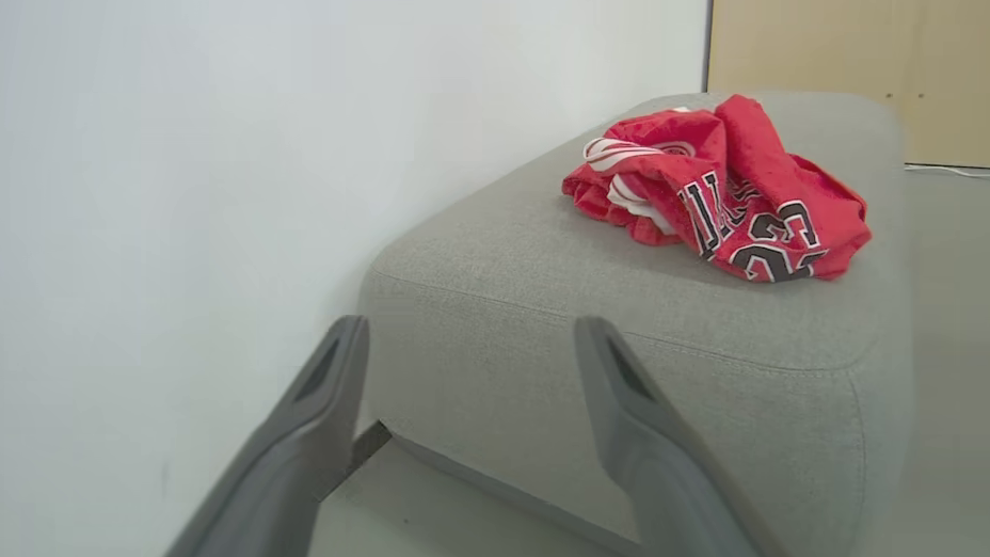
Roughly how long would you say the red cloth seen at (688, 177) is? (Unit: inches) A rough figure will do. About 10 in
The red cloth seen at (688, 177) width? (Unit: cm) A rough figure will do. About 14 cm
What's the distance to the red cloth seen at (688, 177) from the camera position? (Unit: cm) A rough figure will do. About 43 cm
